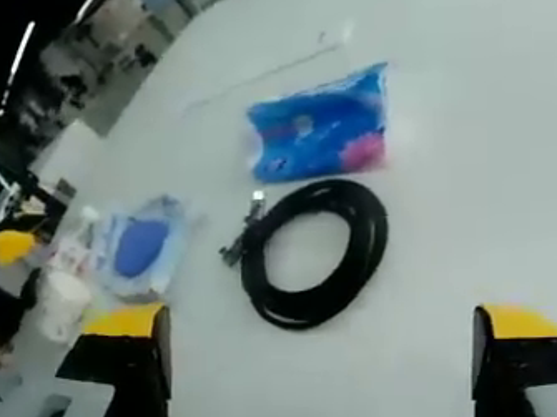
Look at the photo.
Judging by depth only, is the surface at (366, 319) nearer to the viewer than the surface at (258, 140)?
yes
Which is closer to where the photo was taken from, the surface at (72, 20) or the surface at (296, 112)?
the surface at (296, 112)
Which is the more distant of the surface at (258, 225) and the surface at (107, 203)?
the surface at (107, 203)
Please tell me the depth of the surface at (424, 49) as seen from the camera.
10.7 inches
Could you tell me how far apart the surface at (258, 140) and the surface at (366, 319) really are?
9.0 inches
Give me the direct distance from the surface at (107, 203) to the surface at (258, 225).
17.0 inches
